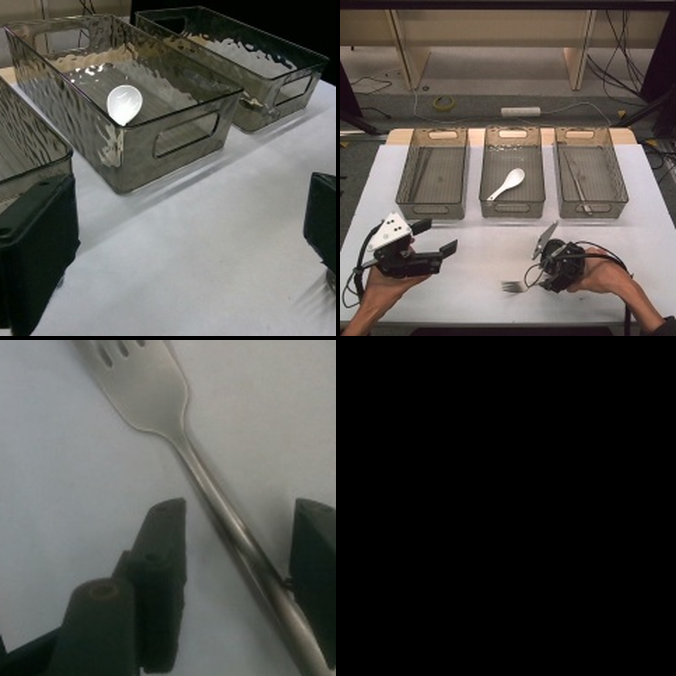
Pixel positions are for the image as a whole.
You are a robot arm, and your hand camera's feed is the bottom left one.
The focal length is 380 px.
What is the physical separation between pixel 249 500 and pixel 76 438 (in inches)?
2.29

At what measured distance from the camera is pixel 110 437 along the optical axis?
12.2 centimetres

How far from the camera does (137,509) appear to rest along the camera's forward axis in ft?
0.398

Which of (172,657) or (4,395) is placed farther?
(4,395)

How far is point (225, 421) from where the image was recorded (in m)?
0.117

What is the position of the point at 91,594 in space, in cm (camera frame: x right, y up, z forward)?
(-1.3, -1.5, 6.9)

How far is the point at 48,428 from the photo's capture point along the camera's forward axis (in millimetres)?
125

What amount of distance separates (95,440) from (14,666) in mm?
75

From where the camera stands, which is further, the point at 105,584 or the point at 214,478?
the point at 214,478

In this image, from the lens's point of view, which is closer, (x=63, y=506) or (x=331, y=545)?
(x=331, y=545)

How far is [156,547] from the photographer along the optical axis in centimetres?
7.7

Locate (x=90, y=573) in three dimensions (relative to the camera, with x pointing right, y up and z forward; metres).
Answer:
(-0.024, -0.021, 0.124)

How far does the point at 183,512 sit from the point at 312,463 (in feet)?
0.139

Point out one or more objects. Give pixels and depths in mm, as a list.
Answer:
- shiny metal fork (142, 372): 119 mm

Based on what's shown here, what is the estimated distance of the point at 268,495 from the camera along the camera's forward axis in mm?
115

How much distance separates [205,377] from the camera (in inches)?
4.63

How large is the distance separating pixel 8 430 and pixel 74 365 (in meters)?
0.030

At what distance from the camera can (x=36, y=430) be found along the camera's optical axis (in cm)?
12.6
